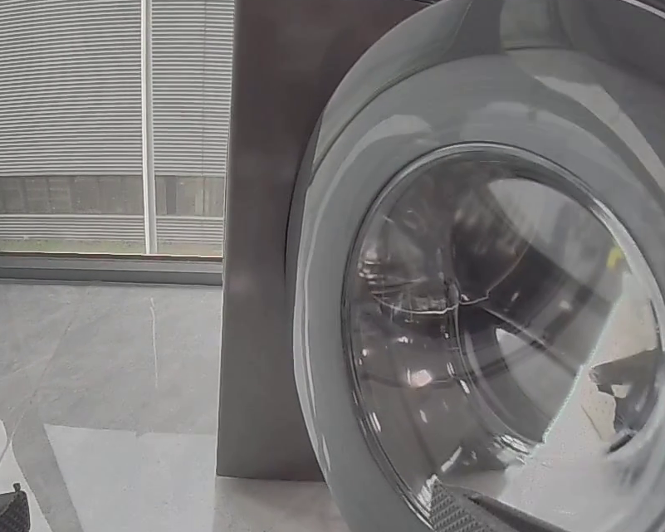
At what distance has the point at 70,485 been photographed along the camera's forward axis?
57.9 centimetres

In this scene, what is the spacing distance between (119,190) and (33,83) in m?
0.390

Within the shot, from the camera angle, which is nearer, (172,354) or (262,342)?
(262,342)

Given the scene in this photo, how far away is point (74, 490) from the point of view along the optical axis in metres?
0.571

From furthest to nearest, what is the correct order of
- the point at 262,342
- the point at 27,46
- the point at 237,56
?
1. the point at 27,46
2. the point at 262,342
3. the point at 237,56

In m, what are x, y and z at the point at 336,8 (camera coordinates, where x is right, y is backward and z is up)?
(0.013, -0.379, 0.242)

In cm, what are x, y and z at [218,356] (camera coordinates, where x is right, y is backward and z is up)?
(-25.8, -96.2, -21.1)

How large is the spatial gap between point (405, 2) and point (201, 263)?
1.008 metres

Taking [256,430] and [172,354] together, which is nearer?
[256,430]

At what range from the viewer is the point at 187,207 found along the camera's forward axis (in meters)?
1.192

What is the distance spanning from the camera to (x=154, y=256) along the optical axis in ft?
4.042

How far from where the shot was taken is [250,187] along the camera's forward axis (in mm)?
444

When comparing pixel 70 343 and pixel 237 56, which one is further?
pixel 70 343

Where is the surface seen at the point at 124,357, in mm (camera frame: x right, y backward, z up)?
(-468, -896, -212)

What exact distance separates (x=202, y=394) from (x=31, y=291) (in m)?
0.667

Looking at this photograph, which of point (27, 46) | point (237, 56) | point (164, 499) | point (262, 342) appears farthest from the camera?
point (27, 46)

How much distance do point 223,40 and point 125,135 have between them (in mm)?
369

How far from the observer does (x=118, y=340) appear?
0.942 metres

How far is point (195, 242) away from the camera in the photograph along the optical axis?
1249mm

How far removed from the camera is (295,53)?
0.393 metres

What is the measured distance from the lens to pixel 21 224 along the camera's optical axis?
108.6 centimetres

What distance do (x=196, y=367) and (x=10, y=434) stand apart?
423 millimetres

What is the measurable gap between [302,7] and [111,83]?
85.8 cm
